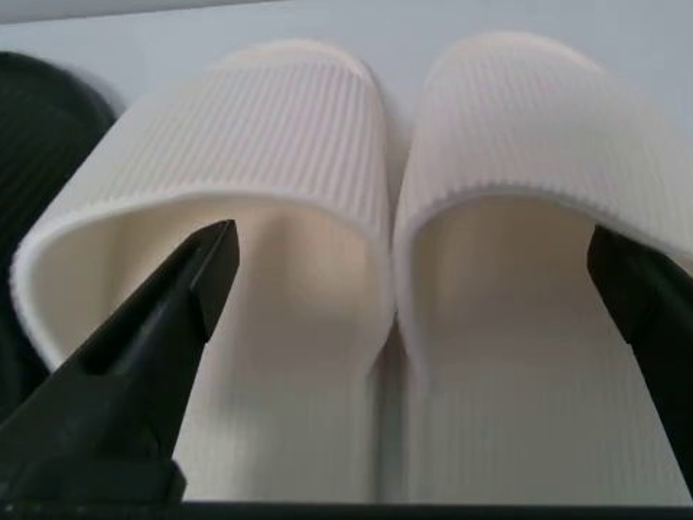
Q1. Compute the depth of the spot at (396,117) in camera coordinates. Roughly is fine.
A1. 20 cm.

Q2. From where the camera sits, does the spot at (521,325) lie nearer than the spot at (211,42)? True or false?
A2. True.

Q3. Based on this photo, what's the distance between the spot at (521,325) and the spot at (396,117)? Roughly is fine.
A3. 11 cm.

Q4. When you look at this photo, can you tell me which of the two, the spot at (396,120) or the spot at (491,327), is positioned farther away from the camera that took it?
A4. The spot at (396,120).

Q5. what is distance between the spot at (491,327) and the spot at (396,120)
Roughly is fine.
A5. 10 cm.

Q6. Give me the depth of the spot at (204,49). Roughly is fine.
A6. 23 cm.

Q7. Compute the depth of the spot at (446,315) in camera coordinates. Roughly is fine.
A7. 15 cm.

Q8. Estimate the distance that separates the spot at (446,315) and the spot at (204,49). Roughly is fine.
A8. 17 cm.

